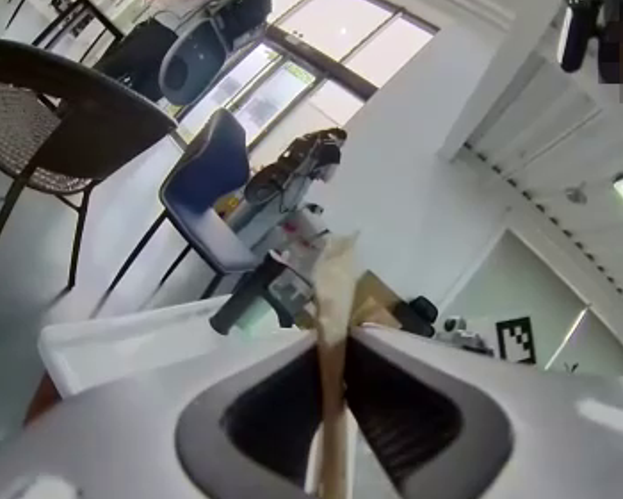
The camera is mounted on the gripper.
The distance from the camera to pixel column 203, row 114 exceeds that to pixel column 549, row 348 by 1.15 m.
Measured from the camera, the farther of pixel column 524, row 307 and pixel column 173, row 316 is pixel column 524, row 307.
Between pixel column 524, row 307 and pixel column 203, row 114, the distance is 5.28 m.
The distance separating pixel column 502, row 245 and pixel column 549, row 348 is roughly 1.52 m.
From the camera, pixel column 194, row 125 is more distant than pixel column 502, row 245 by 1.05 m.
